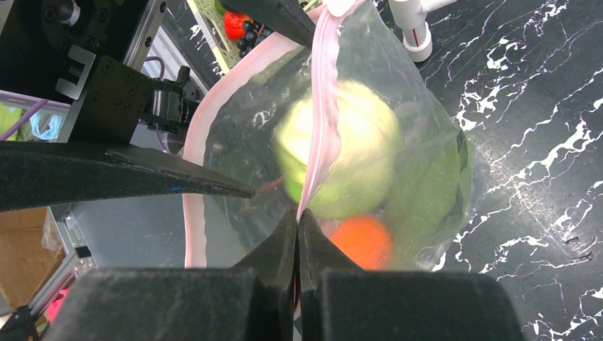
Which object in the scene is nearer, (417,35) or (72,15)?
(72,15)

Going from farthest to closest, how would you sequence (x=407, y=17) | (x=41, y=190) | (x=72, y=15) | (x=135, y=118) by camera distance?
(x=407, y=17) > (x=135, y=118) > (x=72, y=15) > (x=41, y=190)

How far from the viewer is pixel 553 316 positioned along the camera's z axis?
1.166ft

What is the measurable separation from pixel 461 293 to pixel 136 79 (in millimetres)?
174

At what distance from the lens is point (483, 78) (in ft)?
1.302

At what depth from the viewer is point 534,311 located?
0.363 meters

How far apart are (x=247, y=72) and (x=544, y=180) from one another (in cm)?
37.5

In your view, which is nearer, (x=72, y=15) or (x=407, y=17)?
(x=72, y=15)

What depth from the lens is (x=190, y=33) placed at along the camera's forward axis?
0.629 m

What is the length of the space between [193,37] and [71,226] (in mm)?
579

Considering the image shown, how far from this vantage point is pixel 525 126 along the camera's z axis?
1.229ft

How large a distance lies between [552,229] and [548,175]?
0.212 feet

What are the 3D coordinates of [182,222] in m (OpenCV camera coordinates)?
(-0.239, 0.098, 0.615)

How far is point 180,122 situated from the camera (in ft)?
1.681

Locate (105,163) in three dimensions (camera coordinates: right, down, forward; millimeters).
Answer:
(-76, -4, 118)

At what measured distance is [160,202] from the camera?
0.643m

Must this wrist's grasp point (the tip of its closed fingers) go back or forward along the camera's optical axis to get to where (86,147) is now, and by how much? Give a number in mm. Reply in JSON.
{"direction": "back", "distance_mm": 23}

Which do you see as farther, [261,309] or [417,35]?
[417,35]

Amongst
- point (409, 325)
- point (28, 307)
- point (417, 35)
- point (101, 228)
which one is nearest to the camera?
point (409, 325)

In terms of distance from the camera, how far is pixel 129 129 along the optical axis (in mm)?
169

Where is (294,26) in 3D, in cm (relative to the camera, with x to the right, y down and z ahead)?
(-0.4, -7.7, 16.1)

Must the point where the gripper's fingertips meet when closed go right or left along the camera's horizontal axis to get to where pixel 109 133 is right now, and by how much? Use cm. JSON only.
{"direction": "left", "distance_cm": 9.6}

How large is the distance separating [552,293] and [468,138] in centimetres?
20.6

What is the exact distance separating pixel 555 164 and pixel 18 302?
1.447 metres

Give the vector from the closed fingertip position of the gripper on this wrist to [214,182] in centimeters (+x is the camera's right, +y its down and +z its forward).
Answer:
(-4.2, -1.4, 0.5)

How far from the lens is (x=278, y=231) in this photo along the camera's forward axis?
0.112 metres

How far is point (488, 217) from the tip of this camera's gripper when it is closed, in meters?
0.339
